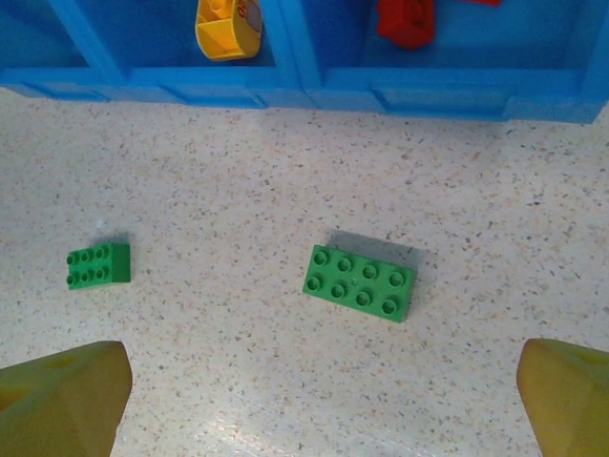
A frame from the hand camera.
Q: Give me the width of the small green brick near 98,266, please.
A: about 3.1 cm
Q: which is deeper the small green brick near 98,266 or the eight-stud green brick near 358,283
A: the small green brick
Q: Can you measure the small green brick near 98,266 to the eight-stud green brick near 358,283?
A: about 21.4 cm
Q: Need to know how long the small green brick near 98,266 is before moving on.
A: about 5.3 cm
